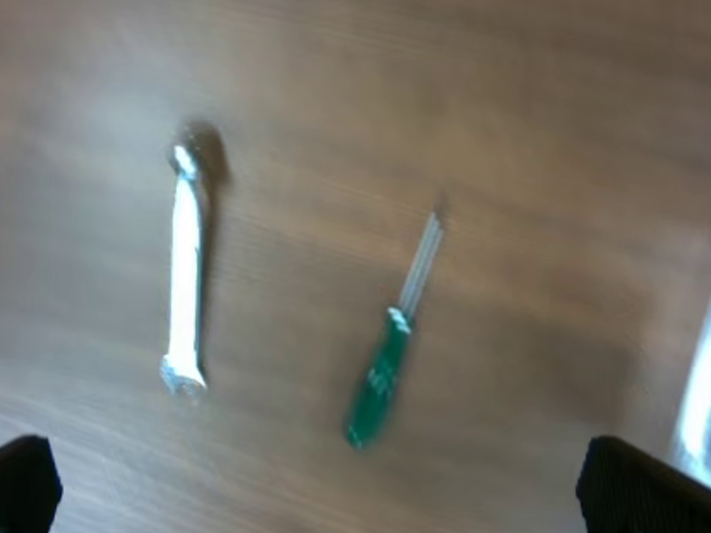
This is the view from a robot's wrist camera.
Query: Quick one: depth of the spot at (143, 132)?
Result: 287 mm.
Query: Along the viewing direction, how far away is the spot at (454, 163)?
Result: 298 mm.
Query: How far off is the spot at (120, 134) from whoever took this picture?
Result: 287 mm.
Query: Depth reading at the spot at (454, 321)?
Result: 302 mm.
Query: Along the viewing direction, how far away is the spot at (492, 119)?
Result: 299 mm.
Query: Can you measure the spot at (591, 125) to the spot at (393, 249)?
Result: 124 mm.
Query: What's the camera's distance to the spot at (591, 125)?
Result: 302 mm.
